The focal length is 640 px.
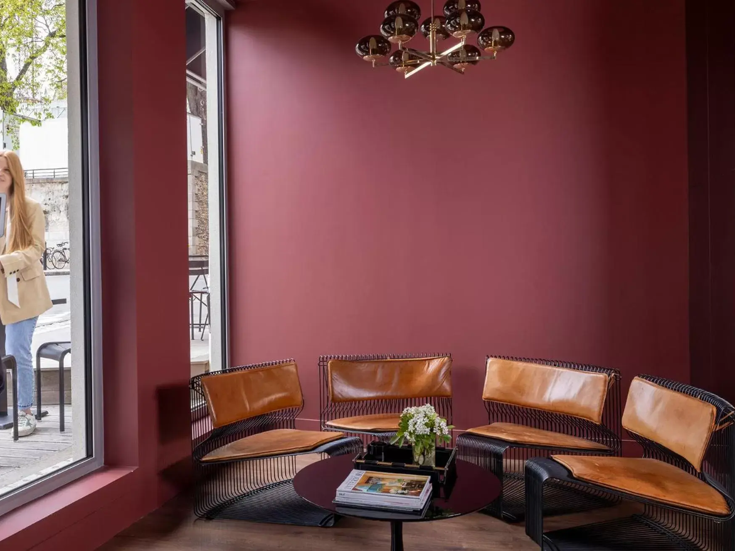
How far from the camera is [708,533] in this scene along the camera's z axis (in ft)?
10.5

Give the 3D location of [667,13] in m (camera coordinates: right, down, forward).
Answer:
(1.96, -1.72, 4.26)

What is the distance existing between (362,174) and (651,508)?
2826mm

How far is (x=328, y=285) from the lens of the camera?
4794 millimetres

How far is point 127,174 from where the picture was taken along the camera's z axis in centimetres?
343

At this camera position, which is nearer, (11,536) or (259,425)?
(11,536)

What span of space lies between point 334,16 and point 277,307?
2213mm

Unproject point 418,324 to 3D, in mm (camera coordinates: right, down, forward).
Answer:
(367, 355, 4676)

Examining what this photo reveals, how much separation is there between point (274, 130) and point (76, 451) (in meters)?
2.68

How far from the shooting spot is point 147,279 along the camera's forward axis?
140 inches

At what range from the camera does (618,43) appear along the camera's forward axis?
14.2 ft

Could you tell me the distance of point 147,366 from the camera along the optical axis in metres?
3.55

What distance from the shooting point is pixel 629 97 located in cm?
433

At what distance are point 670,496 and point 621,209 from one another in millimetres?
2182

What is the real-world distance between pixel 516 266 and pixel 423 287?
0.67 m

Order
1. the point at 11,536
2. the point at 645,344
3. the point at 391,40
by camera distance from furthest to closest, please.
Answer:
the point at 645,344
the point at 391,40
the point at 11,536

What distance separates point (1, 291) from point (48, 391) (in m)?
0.58

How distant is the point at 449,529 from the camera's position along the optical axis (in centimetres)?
337

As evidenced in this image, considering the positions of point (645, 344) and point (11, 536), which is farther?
point (645, 344)

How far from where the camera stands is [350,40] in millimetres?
4725

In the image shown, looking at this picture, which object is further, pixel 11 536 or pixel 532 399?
pixel 532 399

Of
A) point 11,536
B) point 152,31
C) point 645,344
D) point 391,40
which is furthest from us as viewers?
point 645,344

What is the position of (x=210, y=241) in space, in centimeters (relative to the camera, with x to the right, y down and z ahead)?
(-118, -26, 480)
